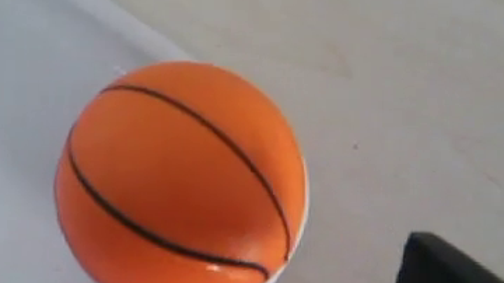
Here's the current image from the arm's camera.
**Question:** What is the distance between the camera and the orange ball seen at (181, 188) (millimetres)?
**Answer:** 143 mm

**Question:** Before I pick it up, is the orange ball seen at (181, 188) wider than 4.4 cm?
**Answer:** yes

